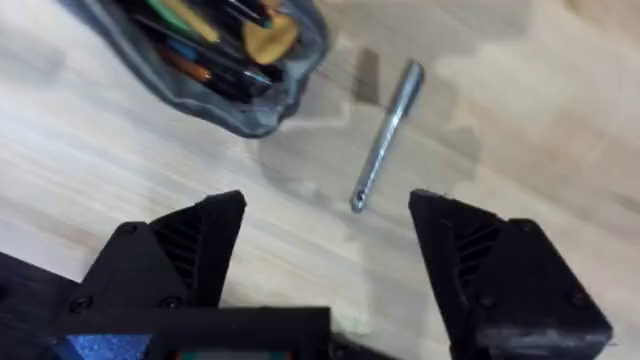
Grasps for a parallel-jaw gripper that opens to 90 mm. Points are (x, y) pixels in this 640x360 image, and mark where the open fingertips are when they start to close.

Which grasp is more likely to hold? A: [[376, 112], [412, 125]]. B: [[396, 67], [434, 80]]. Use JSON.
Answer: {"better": "A", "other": "slips"}

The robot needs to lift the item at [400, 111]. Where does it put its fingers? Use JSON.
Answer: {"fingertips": [[367, 134], [400, 146]]}

